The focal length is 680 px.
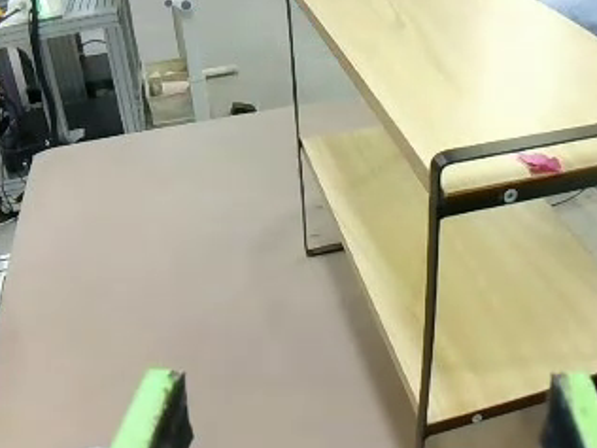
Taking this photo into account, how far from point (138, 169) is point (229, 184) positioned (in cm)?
16.0

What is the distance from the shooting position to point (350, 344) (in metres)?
0.712

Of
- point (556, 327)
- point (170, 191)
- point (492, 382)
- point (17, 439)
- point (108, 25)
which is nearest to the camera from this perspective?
point (492, 382)

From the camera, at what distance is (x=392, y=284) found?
0.545 m

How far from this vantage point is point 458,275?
54.8cm

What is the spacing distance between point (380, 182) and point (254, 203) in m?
0.310

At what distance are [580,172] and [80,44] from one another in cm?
275.4

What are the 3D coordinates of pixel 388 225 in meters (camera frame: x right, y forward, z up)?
(0.080, 0.607, -0.002)

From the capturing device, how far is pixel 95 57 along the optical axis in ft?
9.860

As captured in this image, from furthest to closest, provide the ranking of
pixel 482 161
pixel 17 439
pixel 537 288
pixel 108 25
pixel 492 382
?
1. pixel 108 25
2. pixel 17 439
3. pixel 537 288
4. pixel 492 382
5. pixel 482 161

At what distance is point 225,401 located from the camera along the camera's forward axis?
66.4 cm

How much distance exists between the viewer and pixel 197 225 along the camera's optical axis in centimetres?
90.6

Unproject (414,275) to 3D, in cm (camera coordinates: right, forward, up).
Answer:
(9.4, 55.2, -4.2)

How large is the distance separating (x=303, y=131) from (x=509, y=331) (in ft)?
2.172

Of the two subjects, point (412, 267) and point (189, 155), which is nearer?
point (412, 267)

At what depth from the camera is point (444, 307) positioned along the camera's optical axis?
0.517 metres

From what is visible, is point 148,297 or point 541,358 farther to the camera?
point 148,297

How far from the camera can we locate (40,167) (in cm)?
107.1

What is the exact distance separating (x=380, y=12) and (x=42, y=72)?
2055mm

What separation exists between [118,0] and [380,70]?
78.76 inches

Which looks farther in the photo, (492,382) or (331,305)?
(331,305)

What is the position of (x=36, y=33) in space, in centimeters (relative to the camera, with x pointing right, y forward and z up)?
(-85.7, 205.6, 61.0)

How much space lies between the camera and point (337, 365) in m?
0.692
